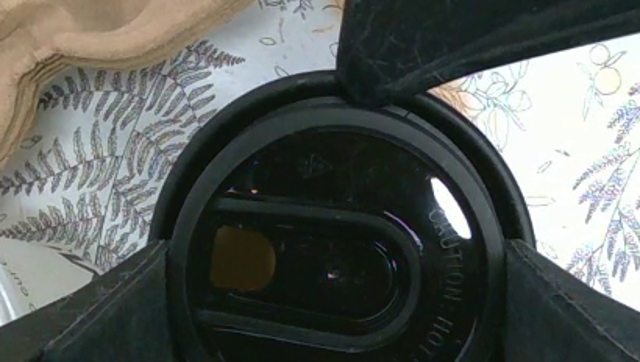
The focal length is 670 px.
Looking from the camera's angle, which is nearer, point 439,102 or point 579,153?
point 439,102

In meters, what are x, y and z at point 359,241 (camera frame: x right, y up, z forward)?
(0.008, -0.012, 0.141)

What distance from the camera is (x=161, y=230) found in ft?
0.499

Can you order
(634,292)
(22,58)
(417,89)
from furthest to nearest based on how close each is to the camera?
1. (634,292)
2. (22,58)
3. (417,89)

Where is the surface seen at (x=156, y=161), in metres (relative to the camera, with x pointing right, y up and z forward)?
(-0.065, 0.008, 0.271)

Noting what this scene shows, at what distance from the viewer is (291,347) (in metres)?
0.140

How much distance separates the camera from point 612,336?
0.289 feet

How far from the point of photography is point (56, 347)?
0.088 meters

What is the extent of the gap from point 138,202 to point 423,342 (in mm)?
164

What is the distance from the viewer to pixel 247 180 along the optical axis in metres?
0.142

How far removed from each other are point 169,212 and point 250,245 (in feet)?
0.073

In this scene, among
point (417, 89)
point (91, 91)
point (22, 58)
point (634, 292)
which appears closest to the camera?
point (417, 89)

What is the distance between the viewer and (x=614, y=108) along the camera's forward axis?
25.8 centimetres

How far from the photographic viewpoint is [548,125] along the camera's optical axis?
0.853 ft

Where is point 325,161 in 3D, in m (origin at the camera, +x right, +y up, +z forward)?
(0.001, 0.004, 0.140)

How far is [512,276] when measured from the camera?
0.134 m

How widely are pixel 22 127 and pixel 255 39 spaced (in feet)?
0.309

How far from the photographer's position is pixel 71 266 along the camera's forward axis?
268 millimetres

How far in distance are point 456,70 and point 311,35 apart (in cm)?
15.5

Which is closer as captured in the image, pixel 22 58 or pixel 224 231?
pixel 224 231

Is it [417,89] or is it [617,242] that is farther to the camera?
[617,242]

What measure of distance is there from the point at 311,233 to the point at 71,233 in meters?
0.162

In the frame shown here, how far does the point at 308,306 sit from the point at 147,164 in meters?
0.149
